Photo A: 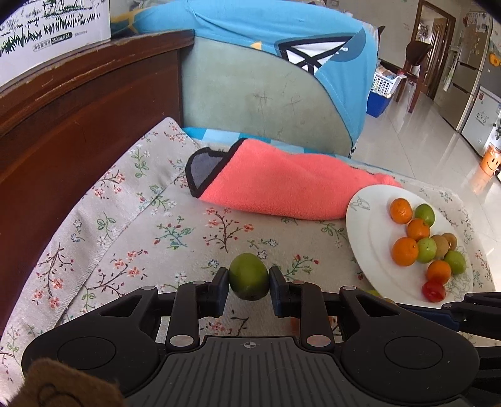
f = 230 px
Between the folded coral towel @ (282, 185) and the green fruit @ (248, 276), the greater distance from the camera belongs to the folded coral towel.
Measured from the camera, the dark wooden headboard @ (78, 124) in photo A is 6.9 inches away.
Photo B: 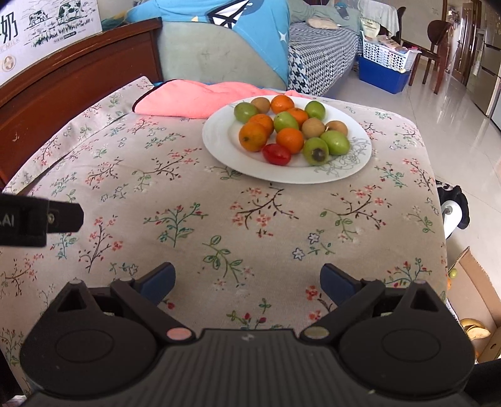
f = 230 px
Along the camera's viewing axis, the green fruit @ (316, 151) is 8.3 inches out.
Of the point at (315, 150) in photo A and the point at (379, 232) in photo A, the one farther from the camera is the point at (315, 150) in photo A.
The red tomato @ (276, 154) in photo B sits 8.8 inches from the camera.
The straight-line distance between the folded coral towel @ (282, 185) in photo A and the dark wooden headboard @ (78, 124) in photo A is 9.1 inches.
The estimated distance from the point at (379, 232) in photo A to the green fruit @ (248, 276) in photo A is 7.3 inches.
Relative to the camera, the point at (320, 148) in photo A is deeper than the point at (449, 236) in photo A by 6.4 inches.
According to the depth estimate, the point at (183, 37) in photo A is 10.6 inches from the camera.
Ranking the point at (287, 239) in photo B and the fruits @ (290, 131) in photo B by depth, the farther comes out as the fruits @ (290, 131) in photo B.
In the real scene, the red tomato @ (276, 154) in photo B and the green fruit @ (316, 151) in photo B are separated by 1.5 inches, point to point.
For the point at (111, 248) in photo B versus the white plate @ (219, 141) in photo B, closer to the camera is the point at (111, 248) in photo B.
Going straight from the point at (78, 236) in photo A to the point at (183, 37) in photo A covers 12.3 inches.
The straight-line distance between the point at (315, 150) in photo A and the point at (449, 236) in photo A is 10.2 inches.
